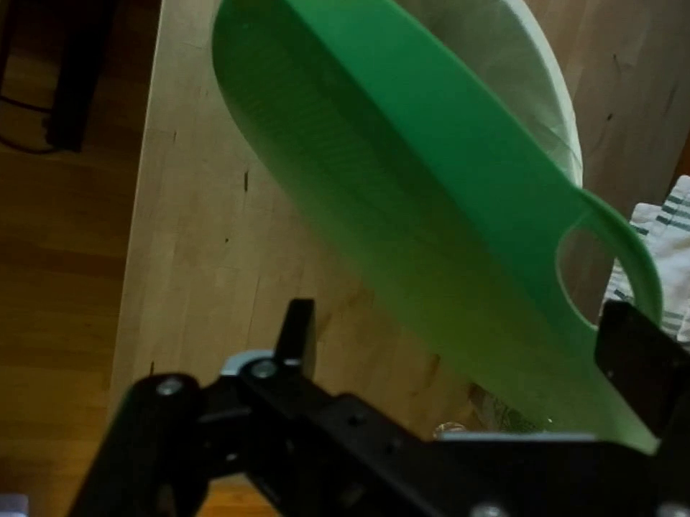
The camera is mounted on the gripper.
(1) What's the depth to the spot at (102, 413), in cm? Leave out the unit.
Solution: 155.7
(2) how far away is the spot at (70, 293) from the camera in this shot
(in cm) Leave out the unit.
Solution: 143.4
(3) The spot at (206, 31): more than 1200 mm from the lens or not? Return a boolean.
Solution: False
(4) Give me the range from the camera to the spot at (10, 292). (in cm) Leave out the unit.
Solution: 140.2
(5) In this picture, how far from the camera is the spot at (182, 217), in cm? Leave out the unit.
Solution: 55.4
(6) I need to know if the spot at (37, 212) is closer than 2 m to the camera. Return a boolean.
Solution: True
